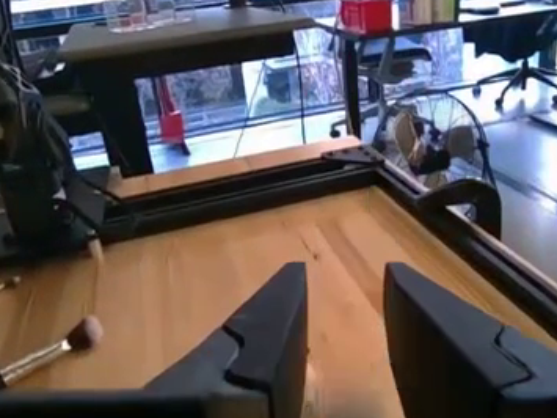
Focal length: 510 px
**To get the dark-handled makeup brush at (83,337) centred in the shot as soon as possible, should the camera turn right or left? Return JSON.**
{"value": "left"}

**Suppose two copies of the dark-handled makeup brush at (83,337) slid sideways at the same speed in opposite directions. Which way, left or right, is the one that exits the photo first going? Return JSON.**
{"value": "left"}

**To measure how far the silver ferrule at (21,368) is from the gripper, holding the tape's zero end at the gripper, which way would the tape run as seen from the camera, right or left? Return JSON.**
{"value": "left"}

